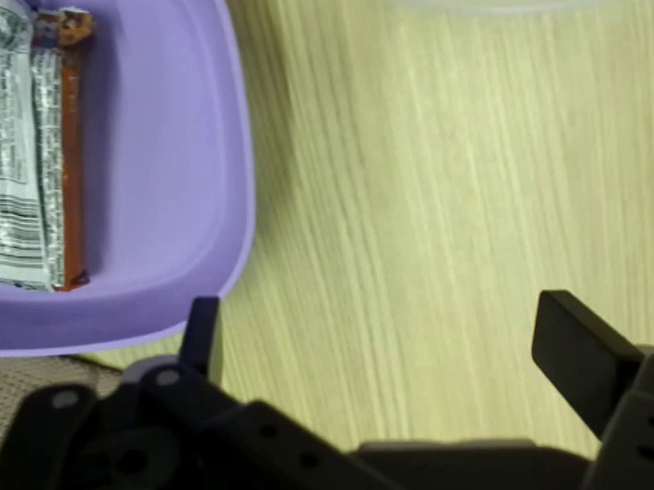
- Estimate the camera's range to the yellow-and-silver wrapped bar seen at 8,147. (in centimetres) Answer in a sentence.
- The depth of the yellow-and-silver wrapped bar seen at 8,147 is 22.2 centimetres.
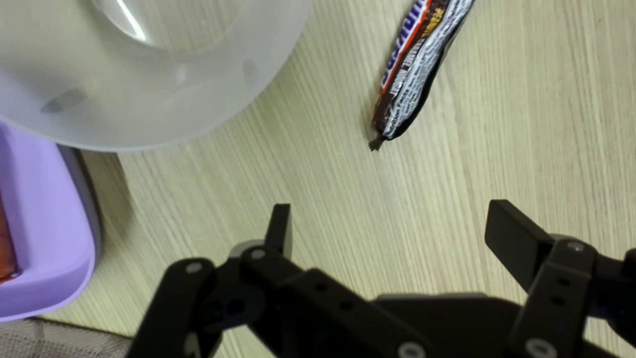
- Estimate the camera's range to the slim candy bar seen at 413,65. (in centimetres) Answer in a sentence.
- The depth of the slim candy bar seen at 413,65 is 22.8 centimetres.
